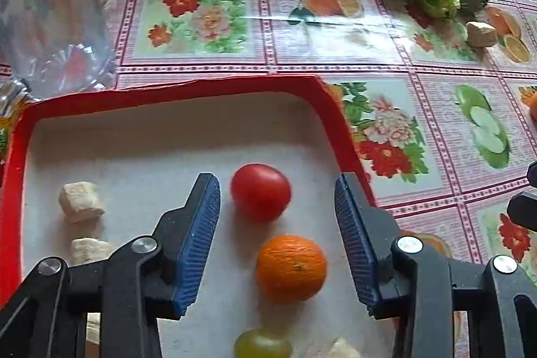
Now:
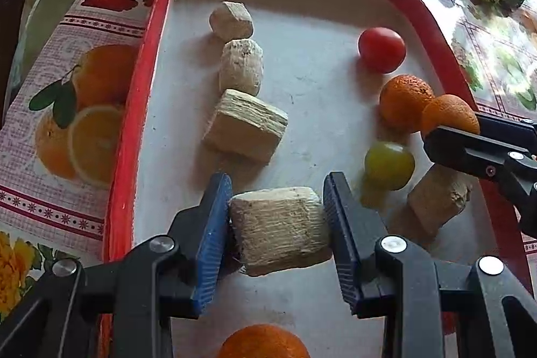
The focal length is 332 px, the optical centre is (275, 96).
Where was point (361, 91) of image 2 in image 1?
[238, 253]
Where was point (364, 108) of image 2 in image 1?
[239, 277]
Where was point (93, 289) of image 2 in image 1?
on the gripper
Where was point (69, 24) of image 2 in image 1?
out of view
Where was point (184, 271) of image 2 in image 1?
on the gripper
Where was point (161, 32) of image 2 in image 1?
[22, 229]
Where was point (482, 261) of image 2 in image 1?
on the gripper
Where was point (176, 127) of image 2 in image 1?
hidden
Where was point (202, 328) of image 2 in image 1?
out of view
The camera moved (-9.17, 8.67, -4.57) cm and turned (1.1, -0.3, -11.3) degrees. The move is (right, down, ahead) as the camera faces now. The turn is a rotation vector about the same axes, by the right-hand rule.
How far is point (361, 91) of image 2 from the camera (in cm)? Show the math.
Match in image 1: (238, 253)
Lens distortion: too large to triangulate
Estimated depth: about 21.4 cm
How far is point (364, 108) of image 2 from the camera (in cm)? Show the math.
Match in image 1: (239, 277)
Lens distortion: too large to triangulate
Estimated depth: about 20.5 cm
